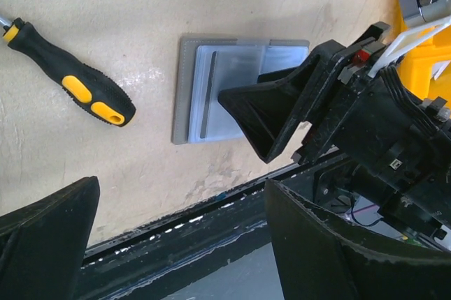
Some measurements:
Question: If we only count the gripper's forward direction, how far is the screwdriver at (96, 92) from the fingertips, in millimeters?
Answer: Roughly 84 millimeters.

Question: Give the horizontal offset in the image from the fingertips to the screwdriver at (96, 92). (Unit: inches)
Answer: Left: 2.5 inches.

